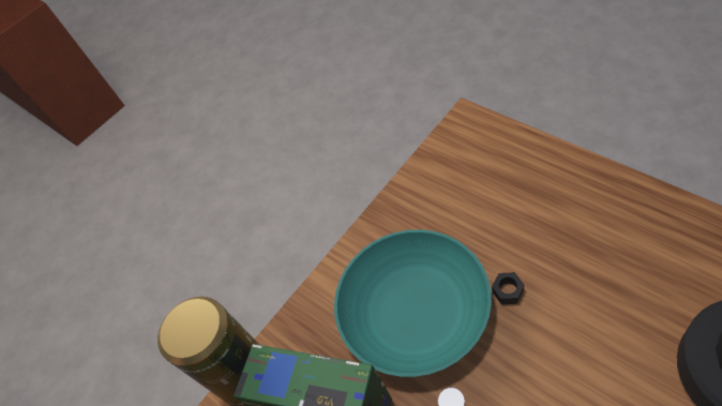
What's the range from the camera to the can at 207,346 (m)? No need to be exact. Answer: approximately 0.43 m
The bowl at 412,302 — depth (m)? No need to be exact. Answer: approximately 0.55 m
Can you tell how far the nut at 508,280 is from the camera (m)? No need to be exact. Answer: approximately 0.54 m
